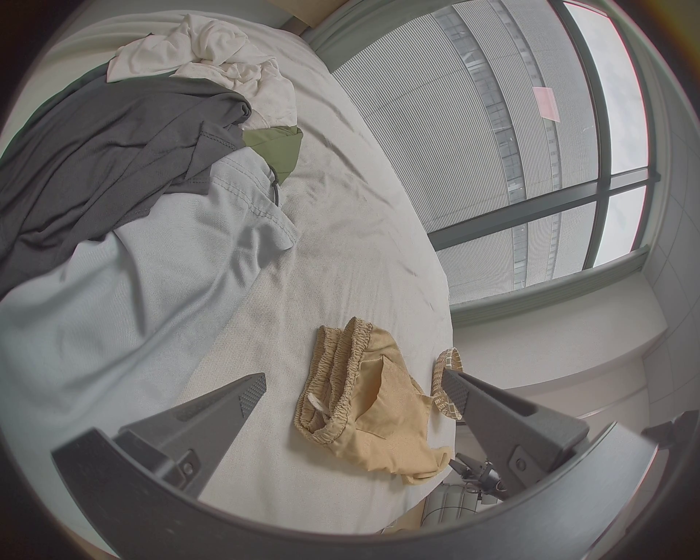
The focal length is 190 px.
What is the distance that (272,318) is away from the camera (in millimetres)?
199

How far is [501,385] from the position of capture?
1.337 meters

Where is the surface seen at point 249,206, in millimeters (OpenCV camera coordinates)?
(-106, -80, 180)

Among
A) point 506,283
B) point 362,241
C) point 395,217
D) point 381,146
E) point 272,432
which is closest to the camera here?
point 272,432

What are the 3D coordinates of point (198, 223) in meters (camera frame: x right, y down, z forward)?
(-0.129, -0.049, 0.131)

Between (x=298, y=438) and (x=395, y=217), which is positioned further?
(x=395, y=217)

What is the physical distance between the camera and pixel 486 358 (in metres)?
1.562

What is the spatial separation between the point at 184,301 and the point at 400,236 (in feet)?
2.047

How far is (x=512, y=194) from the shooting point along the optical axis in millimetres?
1006

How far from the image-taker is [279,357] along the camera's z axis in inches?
7.56

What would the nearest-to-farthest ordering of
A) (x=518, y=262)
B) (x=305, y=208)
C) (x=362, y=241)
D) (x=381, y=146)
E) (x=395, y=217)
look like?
1. (x=305, y=208)
2. (x=362, y=241)
3. (x=395, y=217)
4. (x=381, y=146)
5. (x=518, y=262)

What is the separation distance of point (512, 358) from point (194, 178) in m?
2.303

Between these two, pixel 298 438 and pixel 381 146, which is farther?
pixel 381 146

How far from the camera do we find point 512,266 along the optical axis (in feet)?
4.420

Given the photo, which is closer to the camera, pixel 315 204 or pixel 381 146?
pixel 315 204

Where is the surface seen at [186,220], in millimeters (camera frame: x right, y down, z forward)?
(-133, -49, 120)

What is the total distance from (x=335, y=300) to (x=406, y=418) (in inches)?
11.22

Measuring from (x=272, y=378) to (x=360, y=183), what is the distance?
47.8 cm

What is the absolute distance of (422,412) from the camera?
0.374m

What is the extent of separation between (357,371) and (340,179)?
14.96 inches

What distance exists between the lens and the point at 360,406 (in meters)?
0.233

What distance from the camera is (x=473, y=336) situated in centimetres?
175.7

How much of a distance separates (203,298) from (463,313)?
2089mm
